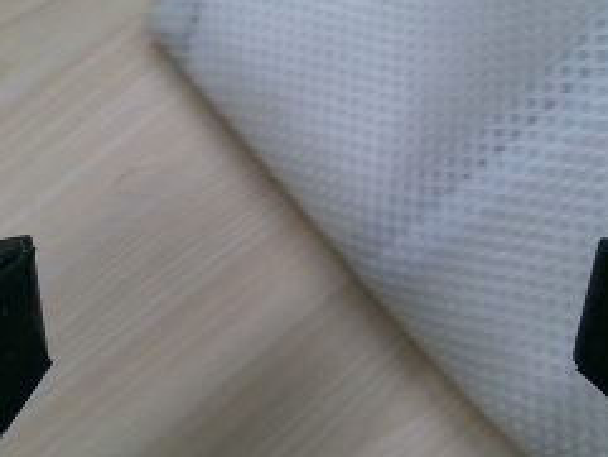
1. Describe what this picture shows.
A blurry close-up shows a white, mesh-textured material lying on a light wood-grain surface, with dark gripper fingers at the left and right edges.
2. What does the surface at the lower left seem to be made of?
Light wood or wood laminate
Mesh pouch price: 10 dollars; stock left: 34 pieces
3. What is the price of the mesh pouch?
10 dollars
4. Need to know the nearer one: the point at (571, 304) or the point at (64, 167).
The point at (571, 304).
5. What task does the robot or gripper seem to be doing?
It seems to be reaching toward a piece of white mesh-like material, perhaps to pick it up or move it.
